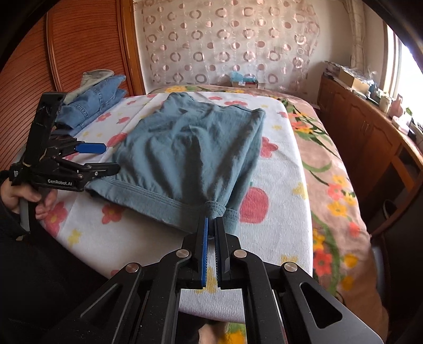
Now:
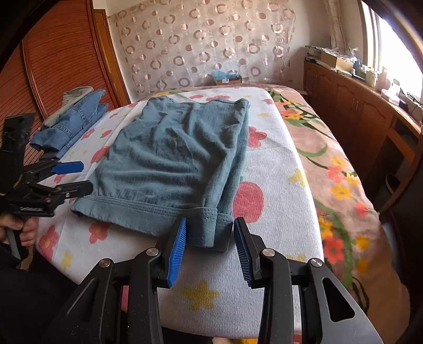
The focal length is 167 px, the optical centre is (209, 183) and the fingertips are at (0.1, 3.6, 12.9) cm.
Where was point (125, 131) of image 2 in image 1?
[145, 122]
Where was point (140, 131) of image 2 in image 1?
[159, 123]
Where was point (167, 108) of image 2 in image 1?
[187, 105]
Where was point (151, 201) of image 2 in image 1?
[167, 193]
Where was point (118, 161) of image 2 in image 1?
[135, 149]
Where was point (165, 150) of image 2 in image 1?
[181, 146]
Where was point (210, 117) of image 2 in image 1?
[227, 121]
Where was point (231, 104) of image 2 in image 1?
[249, 112]
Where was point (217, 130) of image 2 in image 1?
[232, 135]
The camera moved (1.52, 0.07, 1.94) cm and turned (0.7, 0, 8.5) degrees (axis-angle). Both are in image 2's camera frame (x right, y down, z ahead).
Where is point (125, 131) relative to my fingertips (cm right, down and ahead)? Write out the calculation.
Same point in image 1: (145, 122)
Lens distortion: too large to triangulate
Depth by eye ≈ 23.9 cm
Right of the camera ≈ -13.7 cm
Down from the camera ≈ -8.4 cm
Offset = (right, down, depth) − fingertips = (-13.7, -8.4, 23.9) − (0.1, 3.6, 12.9) = (-13.8, -12.0, 11.0) cm
If I closed now, would that point be between the fingertips? no
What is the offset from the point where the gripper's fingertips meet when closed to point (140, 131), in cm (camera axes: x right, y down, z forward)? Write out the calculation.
Same point in image 1: (159, 123)
Lens distortion: too large to triangulate
Depth by eye ≈ 24.2 cm
Right of the camera ≈ -11.0 cm
Down from the camera ≈ -8.3 cm
Offset = (right, down, depth) − fingertips = (-11.0, -8.3, 24.2) − (0.1, 3.6, 12.9) = (-11.1, -11.9, 11.3) cm
If I closed now, would that point be between the fingertips? no
